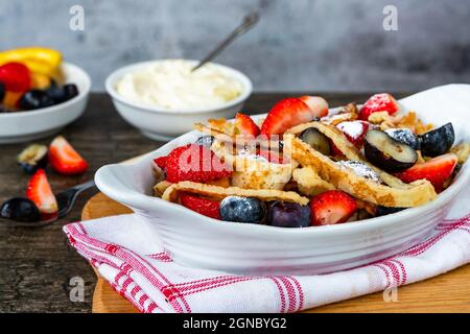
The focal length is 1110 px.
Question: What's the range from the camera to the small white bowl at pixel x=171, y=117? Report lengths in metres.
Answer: 0.820m

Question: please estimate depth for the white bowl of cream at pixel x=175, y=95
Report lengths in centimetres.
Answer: 84.1cm

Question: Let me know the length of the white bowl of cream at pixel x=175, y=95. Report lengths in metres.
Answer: 0.106m

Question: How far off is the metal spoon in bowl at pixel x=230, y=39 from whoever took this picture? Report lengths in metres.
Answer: 0.863m

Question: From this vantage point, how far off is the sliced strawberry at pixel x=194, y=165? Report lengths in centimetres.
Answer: 59.9cm

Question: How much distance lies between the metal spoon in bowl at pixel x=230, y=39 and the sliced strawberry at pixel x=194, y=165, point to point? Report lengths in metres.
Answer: 0.282m

